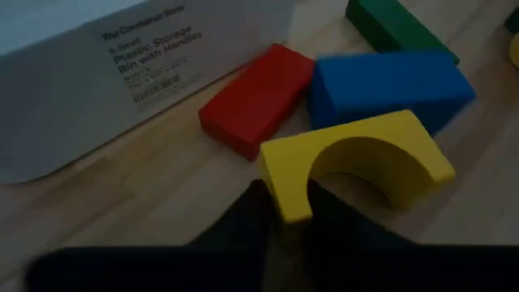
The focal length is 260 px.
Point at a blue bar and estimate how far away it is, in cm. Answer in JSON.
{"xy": [389, 81], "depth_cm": 11.2}
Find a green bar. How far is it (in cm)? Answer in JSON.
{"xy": [398, 29], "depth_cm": 15.1}
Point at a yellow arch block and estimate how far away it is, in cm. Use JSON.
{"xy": [356, 162], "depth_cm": 11.0}
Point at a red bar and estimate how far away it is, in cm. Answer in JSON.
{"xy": [255, 96], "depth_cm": 12.2}
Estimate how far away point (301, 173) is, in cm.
8.7
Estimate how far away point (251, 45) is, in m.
0.15
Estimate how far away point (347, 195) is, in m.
0.12
